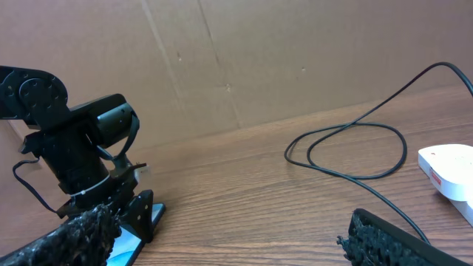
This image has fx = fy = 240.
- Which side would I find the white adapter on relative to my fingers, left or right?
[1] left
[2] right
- [2]
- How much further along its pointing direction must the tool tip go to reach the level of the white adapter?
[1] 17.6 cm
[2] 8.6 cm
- [1]
